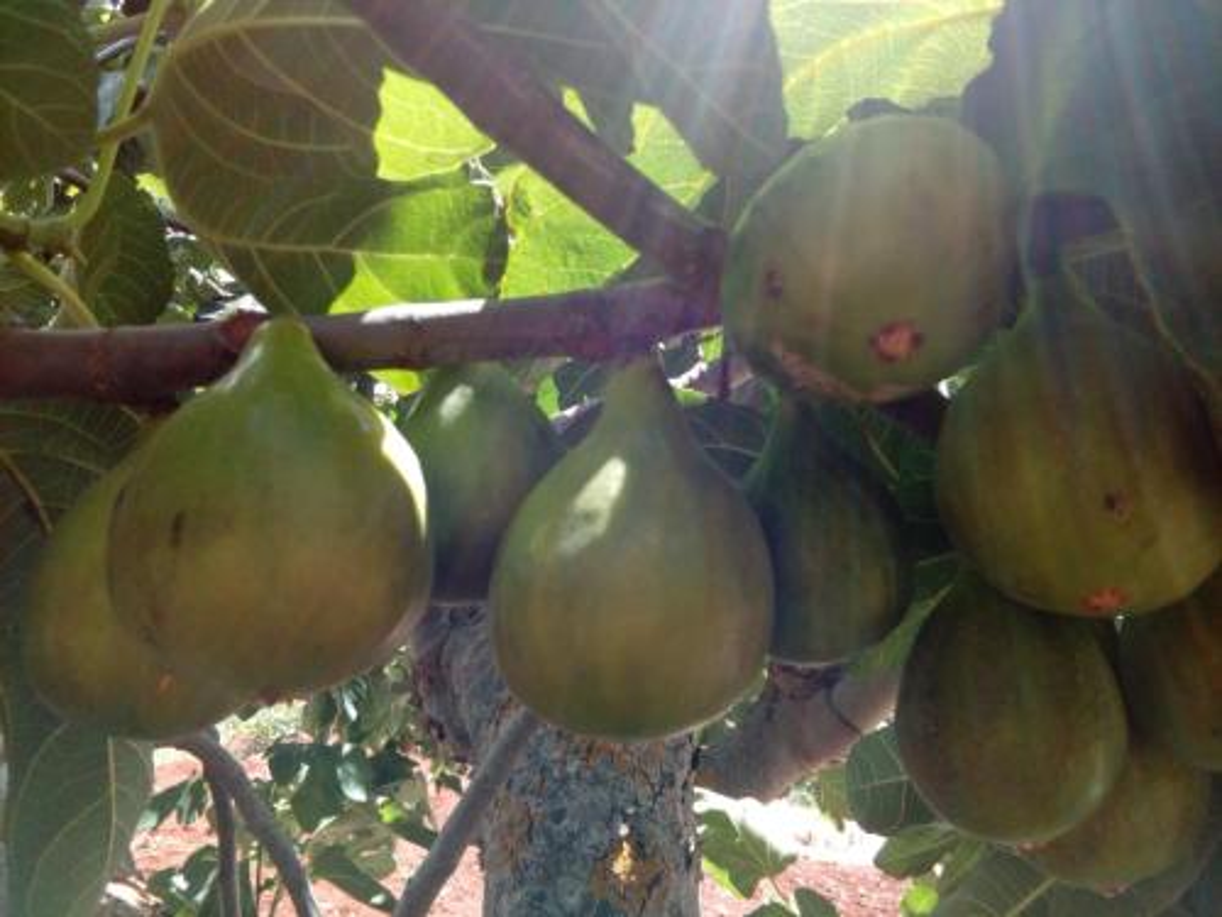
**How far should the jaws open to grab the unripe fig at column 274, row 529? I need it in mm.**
~52mm

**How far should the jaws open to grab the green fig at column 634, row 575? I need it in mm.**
~46mm

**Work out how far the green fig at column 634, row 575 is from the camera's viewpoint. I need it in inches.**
~13.7in

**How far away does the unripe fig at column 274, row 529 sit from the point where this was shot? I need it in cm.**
~34.3cm

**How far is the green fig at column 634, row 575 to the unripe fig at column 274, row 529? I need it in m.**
~0.060m

